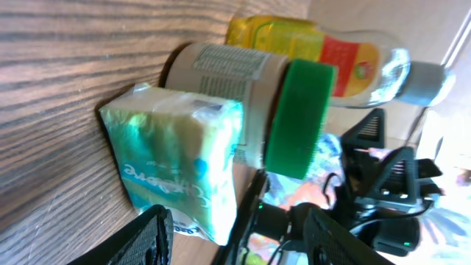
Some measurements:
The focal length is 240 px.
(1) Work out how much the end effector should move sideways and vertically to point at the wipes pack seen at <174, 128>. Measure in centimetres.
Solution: Translate 2.2 centimeters left and 3.5 centimeters up.
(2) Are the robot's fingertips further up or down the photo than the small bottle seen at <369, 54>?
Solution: In the photo, the robot's fingertips appear further down.
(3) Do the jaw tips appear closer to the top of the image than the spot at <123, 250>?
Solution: Yes.
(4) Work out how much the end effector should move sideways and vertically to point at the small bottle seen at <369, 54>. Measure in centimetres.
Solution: Translate 9.4 centimeters right and 4.8 centimeters up.
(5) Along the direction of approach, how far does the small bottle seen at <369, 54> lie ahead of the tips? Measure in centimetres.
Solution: The small bottle seen at <369, 54> is 10.5 centimeters ahead.
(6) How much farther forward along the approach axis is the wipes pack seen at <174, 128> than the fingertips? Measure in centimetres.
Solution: 0.9 centimeters more.
